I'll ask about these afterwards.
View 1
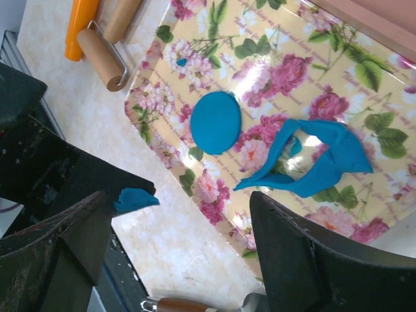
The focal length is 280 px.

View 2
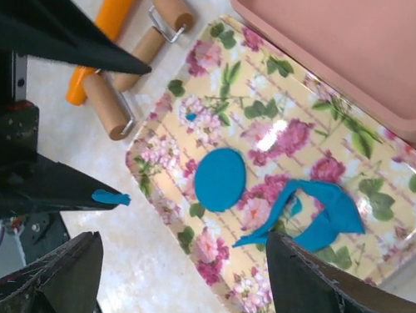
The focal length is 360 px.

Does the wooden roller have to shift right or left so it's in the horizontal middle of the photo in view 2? Right
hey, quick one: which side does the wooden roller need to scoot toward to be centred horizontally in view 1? Right
